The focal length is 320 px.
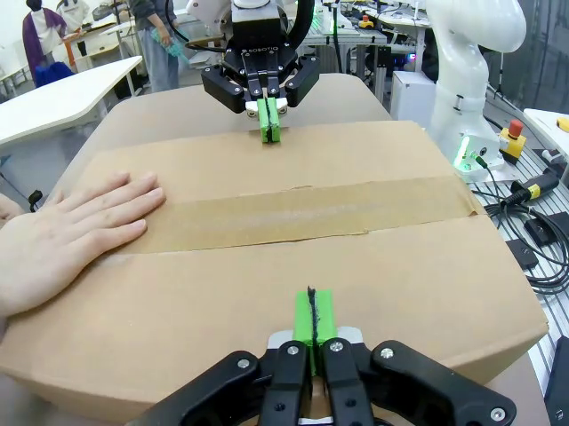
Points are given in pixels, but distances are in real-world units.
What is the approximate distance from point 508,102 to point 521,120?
0.405m

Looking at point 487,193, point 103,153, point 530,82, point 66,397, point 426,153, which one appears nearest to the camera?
point 66,397

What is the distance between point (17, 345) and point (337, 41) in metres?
2.044

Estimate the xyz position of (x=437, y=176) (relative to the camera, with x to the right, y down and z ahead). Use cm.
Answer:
(12.7, -3.3, 24.1)

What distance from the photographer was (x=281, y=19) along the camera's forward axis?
30.2 centimetres

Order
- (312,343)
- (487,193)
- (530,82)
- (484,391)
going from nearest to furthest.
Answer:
(484,391), (312,343), (487,193), (530,82)

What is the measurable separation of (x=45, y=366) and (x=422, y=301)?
0.687ft

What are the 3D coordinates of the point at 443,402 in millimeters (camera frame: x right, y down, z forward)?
(46, 53, 73)

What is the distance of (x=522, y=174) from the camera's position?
0.629 metres

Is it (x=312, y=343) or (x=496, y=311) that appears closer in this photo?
(x=312, y=343)

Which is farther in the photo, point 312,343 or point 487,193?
point 487,193

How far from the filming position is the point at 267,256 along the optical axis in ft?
0.614

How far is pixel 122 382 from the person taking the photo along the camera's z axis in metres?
0.125

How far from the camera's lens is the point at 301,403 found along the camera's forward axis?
0.082 m

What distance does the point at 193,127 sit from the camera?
55.4cm

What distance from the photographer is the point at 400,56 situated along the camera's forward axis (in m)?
2.083

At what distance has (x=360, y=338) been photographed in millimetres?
110

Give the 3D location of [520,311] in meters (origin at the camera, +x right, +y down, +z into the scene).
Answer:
(0.129, 0.051, 0.136)

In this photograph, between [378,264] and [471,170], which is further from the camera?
[471,170]

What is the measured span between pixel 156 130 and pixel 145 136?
0.075 feet

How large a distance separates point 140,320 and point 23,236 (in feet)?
0.419

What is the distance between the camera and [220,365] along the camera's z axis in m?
0.096

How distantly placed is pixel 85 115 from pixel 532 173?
4.088 feet
